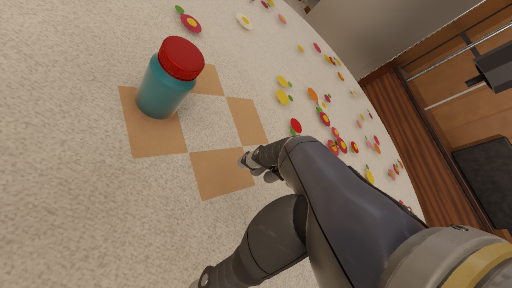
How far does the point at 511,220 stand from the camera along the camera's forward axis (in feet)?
5.27

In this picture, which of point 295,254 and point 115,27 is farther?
point 115,27

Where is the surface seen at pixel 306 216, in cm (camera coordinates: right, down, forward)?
(2.2, 3.1, 9.1)

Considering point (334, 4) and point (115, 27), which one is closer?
point (115, 27)

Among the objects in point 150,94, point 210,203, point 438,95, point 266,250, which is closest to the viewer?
point 266,250

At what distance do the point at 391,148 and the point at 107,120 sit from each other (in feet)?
4.40

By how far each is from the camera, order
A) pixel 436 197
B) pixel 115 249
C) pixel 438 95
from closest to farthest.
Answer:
pixel 115 249, pixel 436 197, pixel 438 95

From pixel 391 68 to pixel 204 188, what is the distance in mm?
2210

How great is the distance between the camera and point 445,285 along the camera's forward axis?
0.05 metres

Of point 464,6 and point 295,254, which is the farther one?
point 464,6

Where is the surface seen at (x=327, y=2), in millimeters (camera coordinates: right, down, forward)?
(711, -1406, 2117)

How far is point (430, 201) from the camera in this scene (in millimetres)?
1876

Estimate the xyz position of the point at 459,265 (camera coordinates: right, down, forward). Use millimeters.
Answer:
(49, 30, 52)

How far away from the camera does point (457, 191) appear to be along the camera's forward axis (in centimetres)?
174.7

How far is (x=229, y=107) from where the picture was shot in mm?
499

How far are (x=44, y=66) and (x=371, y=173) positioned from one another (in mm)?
973

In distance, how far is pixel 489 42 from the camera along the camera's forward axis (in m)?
2.40

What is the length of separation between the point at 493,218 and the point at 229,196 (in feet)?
7.70

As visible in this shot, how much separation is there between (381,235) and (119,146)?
0.35 m

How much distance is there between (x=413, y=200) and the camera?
109.0 cm

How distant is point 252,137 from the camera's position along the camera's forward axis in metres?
0.51

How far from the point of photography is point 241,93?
21.64 inches

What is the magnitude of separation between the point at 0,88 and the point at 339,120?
916mm
